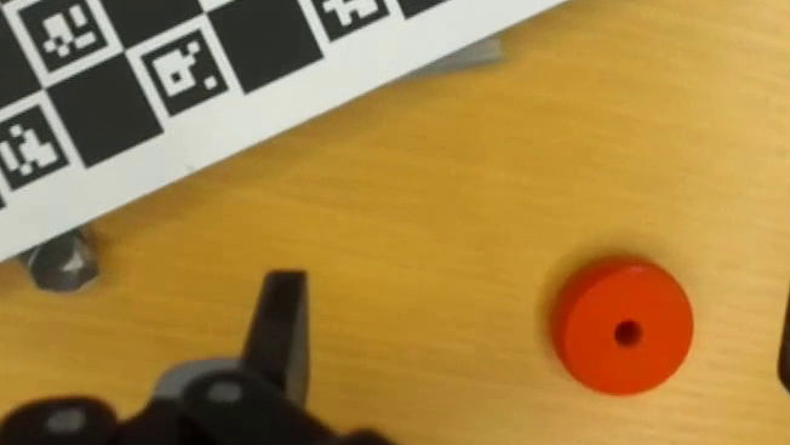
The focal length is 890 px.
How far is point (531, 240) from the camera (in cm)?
23.6
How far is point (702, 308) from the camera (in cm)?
24.3
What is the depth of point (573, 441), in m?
0.250
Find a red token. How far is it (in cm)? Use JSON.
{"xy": [623, 325], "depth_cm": 23.7}
